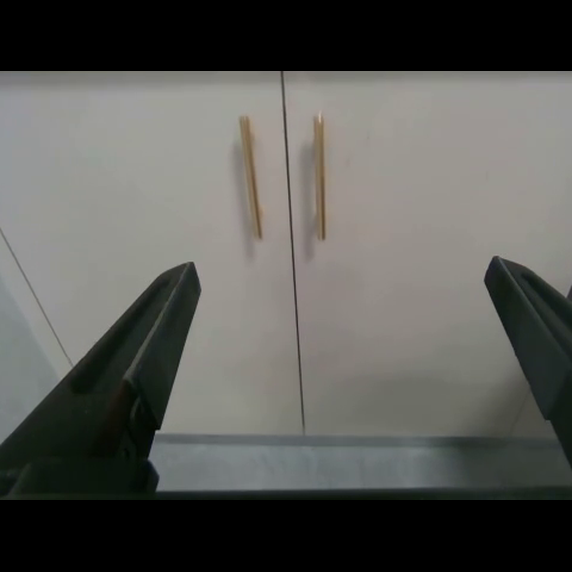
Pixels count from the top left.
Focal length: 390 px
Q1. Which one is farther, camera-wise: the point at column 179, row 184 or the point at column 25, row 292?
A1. The point at column 25, row 292

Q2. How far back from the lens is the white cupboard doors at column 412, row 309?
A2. Approx. 56.8cm

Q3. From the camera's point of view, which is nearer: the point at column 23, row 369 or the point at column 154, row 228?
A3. The point at column 154, row 228

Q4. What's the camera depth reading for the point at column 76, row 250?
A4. Approx. 55.5cm

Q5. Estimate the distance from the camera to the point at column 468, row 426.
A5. Approx. 70.0cm

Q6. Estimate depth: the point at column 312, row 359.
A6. Approx. 64.0cm

